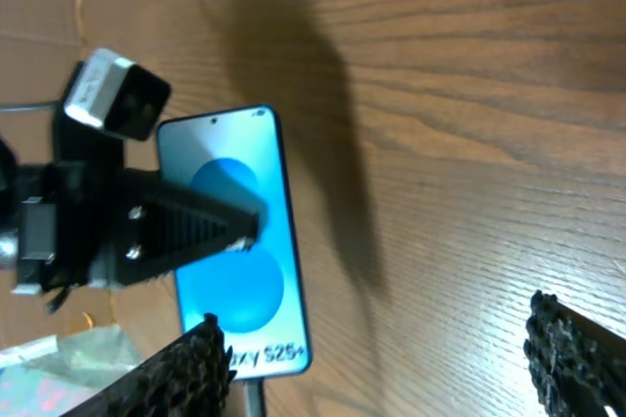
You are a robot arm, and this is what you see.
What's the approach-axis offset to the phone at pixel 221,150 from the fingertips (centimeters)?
13.9 cm
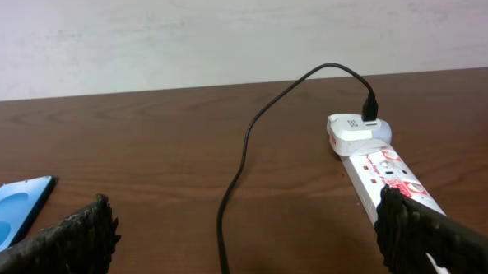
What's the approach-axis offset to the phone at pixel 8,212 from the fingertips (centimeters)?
17.7 cm
